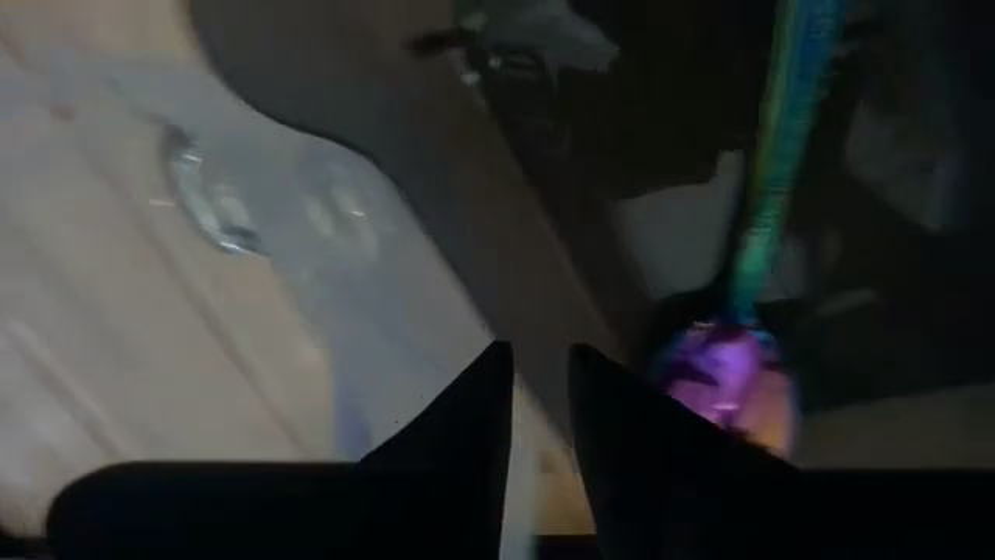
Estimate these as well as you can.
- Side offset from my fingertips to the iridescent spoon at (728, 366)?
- right by 6.0 centimeters
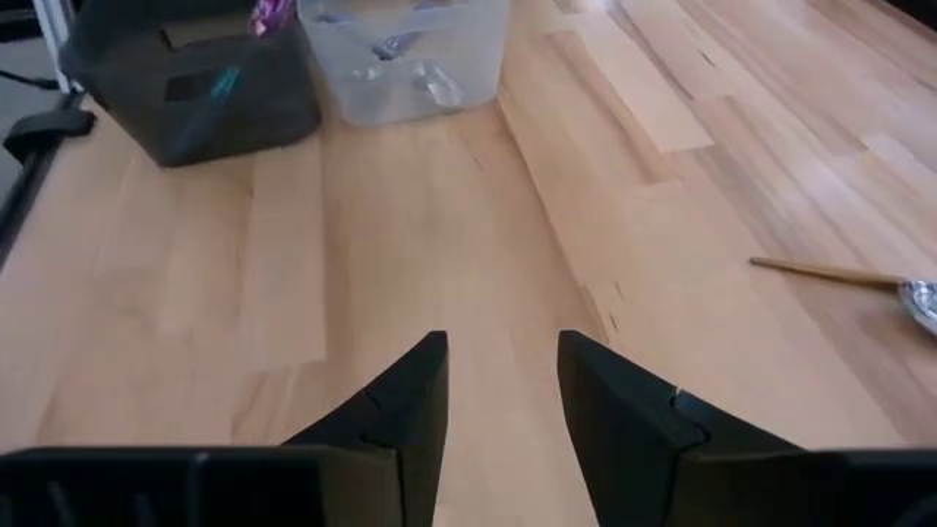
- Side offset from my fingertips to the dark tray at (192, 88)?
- left by 18.3 centimeters
